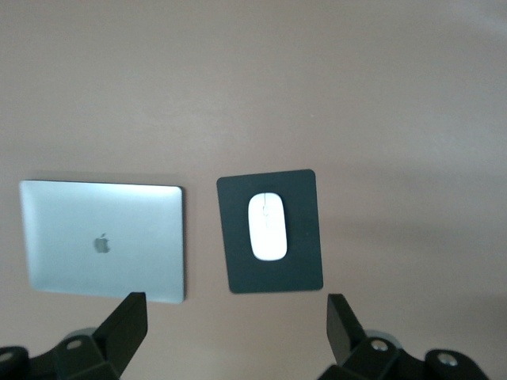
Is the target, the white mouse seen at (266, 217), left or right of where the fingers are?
Right.
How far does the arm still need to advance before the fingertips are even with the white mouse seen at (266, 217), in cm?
32.7 cm.
